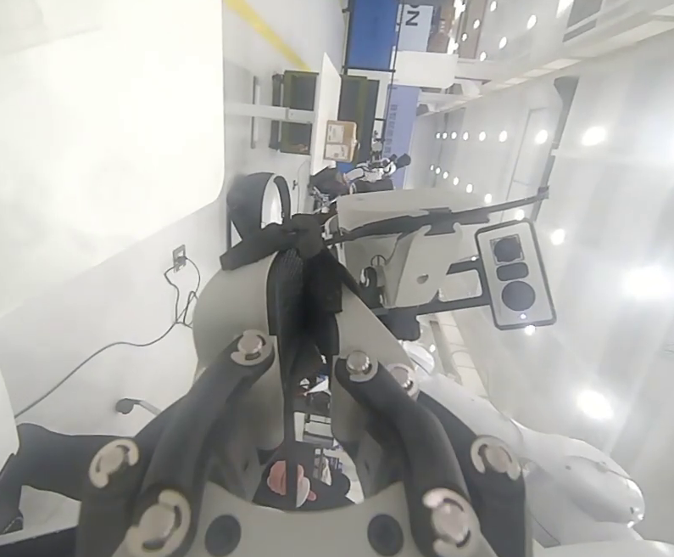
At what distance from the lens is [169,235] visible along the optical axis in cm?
175.5

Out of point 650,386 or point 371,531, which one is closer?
point 371,531

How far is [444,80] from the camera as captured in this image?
5.934 metres

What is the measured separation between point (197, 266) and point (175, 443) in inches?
85.33

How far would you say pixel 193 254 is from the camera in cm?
201.9

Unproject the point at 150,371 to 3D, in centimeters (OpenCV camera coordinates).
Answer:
(-89.1, 43.4, 175.3)

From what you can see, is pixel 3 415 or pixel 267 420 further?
pixel 3 415

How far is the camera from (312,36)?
3.834 meters

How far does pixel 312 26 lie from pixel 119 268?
3.517m

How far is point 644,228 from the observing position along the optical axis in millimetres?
4300

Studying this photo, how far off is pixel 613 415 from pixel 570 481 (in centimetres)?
506.0

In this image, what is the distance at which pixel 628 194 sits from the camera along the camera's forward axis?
14.693 feet

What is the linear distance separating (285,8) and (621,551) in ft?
11.733

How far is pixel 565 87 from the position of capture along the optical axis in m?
5.325

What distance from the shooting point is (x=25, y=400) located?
3.546ft

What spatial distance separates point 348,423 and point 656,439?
17.609ft

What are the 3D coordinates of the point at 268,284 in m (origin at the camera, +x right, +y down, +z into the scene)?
(-0.021, 0.002, 0.112)

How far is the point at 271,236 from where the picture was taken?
126 millimetres

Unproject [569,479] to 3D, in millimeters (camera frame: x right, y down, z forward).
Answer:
(276, 238, 482)

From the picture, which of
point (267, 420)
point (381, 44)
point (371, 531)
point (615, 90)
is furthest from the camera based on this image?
point (381, 44)

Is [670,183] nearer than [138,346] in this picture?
No

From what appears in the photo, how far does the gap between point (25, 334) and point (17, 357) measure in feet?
0.206

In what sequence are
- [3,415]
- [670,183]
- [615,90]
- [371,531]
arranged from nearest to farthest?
[371,531] → [3,415] → [670,183] → [615,90]
